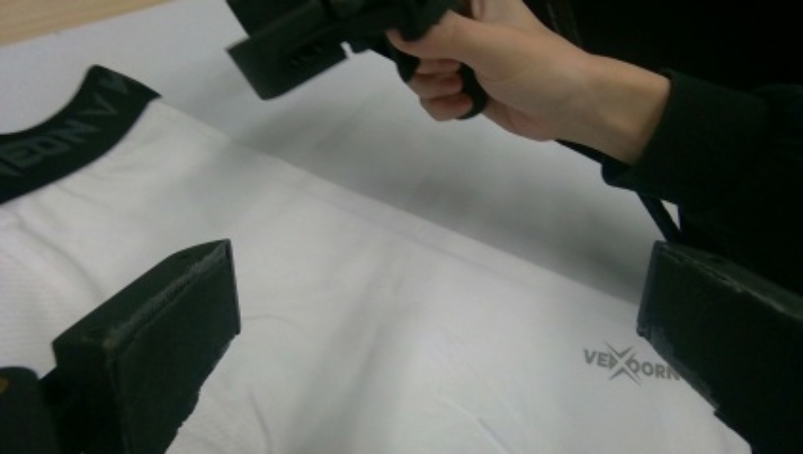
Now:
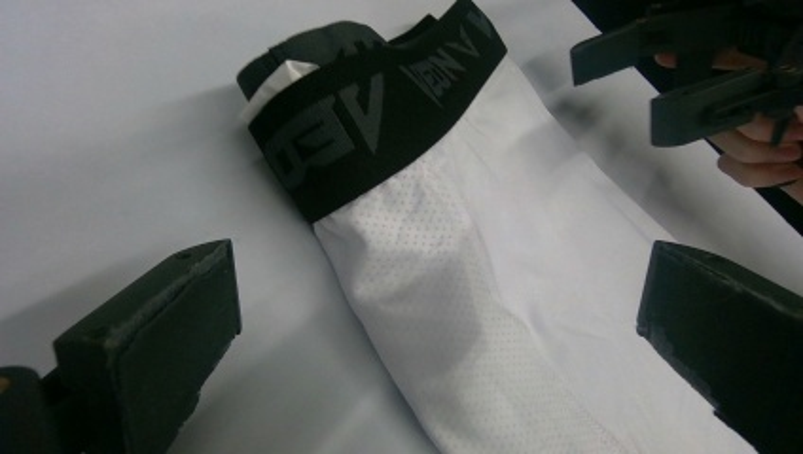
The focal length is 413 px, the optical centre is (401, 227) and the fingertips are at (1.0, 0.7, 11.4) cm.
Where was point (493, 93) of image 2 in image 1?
[143, 139]
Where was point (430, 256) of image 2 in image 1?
out of view
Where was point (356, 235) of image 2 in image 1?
out of view
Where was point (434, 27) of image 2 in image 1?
[71, 102]
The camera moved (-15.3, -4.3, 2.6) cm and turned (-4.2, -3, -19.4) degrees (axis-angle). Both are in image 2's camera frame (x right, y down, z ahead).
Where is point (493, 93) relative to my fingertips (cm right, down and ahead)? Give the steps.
In image 1: (143, 139)
Lens distortion: small
Corrected for the turn = (143, 139) rotated by (4.2, 3, 19.4) degrees = (214, 33)
Shift in x = 214 - 493 = -279 px
Pixels from centre = 214 - 401 = -187 px
Depth = (focal length * move right - pixels from centre * move ahead) / shift = (413 * (-15.3) - (-187) * 2.6) / (-279) = (-6318.9 - (-486.2)) / (-279) = -5832.7 / (-279) = 20.9 cm
Right of the camera = (x - centre x) * depth / focal length = (493 - 401) * 20.9 / 413 = 4.7 cm
Down from the camera = (y - centre y) * depth / focal length = (93 - 227) * 20.9 / 413 = -6.8 cm
Offset = (right, down, depth) - fingertips = (4.7, -6.8, 20.9) - (1.0, 0.7, 11.4) = (3.7, -7.5, 9.5) cm
Between the fingers? no
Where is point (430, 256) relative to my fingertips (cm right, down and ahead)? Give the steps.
In image 1: out of view, so can't triangulate
Depth: about 12.7 cm
Right of the camera = (x - centre x) * depth / focal length = (430 - 401) * 12.7 / 413 = 0.9 cm
Down from the camera = (y - centre y) * depth / focal length = (256 - 227) * 12.7 / 413 = 0.9 cm
Offset = (right, down, depth) - fingertips = (0.9, 0.9, 12.7) - (1.0, 0.7, 11.4) = (-0.1, 0.2, 1.3) cm
Between the fingers? maybe
